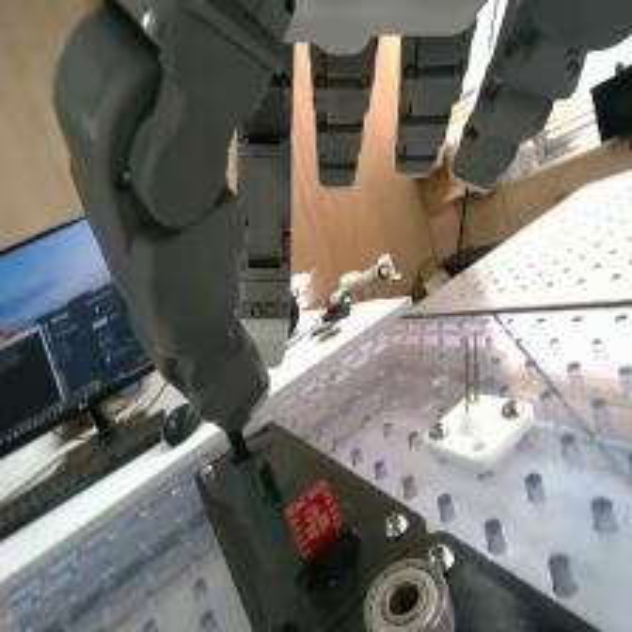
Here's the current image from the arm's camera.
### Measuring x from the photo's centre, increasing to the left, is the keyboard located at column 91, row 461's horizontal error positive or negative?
positive

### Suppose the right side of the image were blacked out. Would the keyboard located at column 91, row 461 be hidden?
no

